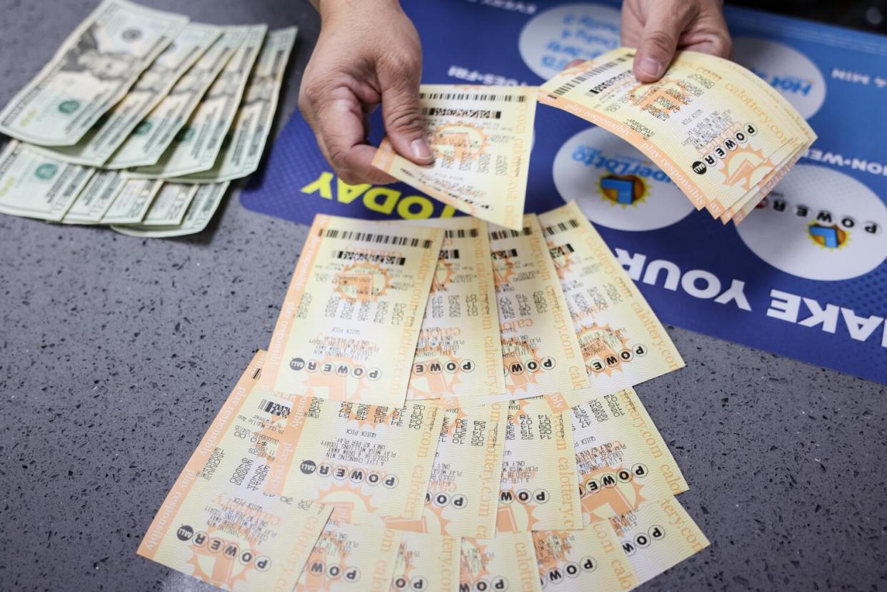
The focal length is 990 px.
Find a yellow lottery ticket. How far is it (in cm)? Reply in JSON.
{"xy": [683, 120], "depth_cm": 49.7}
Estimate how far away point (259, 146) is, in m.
0.598
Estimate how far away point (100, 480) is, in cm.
48.7
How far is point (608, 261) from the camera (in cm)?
54.4
